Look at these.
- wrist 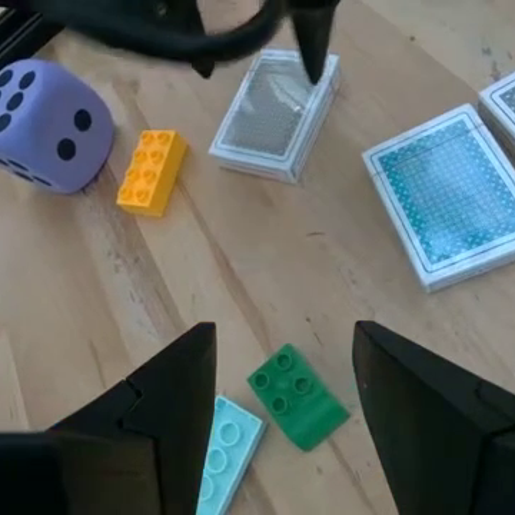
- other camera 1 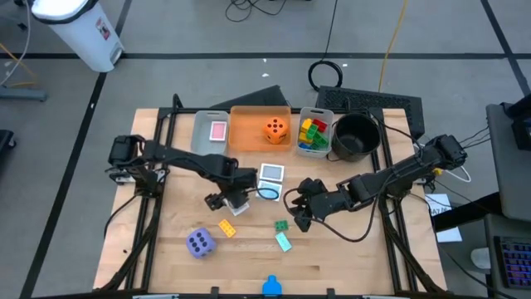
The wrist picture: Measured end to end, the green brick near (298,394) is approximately 5.0 cm.
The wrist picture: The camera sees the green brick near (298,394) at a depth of 24.1 cm.
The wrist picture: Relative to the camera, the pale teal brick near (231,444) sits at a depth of 25.3 cm.
